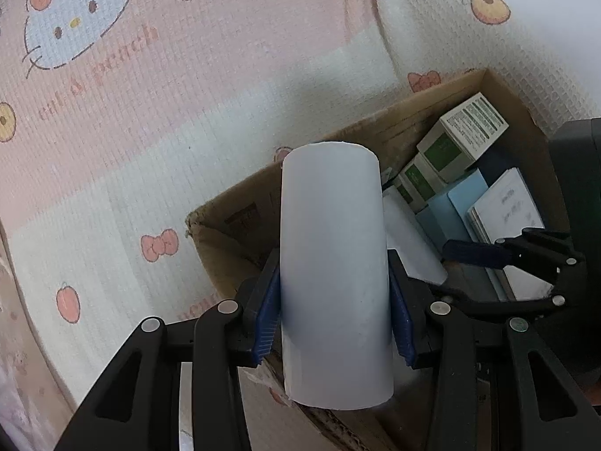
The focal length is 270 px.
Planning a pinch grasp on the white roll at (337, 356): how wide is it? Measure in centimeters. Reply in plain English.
4.0 centimeters wide.

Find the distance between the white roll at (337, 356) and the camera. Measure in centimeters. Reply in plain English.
The camera is 8.2 centimeters from the white roll at (337, 356).

